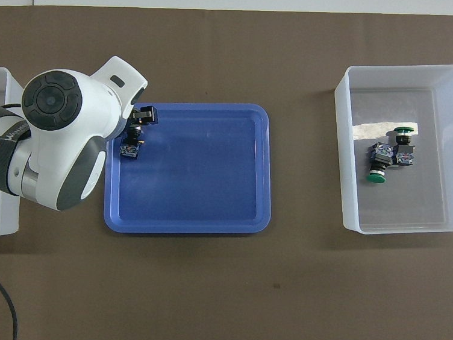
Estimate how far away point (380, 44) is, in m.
0.93
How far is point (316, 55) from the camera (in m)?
0.92
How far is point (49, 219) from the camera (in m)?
0.86
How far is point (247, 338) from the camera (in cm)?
83.8
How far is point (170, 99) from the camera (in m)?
0.89
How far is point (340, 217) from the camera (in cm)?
86.5
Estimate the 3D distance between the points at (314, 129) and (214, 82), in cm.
24.1
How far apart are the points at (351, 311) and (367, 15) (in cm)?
64.9
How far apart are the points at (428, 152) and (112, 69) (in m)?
0.69
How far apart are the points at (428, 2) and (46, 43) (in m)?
0.86
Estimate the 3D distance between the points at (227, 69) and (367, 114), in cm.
32.1
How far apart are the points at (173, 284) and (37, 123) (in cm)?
49.2
